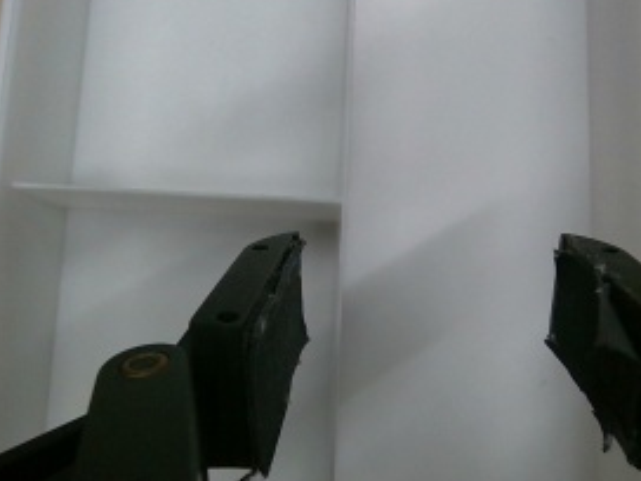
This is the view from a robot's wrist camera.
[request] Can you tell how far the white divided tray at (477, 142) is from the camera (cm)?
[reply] Somewhere near 15.3cm.
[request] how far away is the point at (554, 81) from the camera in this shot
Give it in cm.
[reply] The depth is 15.4cm.
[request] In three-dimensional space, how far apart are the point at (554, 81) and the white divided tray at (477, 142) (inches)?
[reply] Just about 1.3in.
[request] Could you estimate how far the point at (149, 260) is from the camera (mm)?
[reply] About 151mm.
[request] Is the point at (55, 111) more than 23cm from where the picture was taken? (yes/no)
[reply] No
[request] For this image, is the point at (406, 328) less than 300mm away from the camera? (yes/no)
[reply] Yes
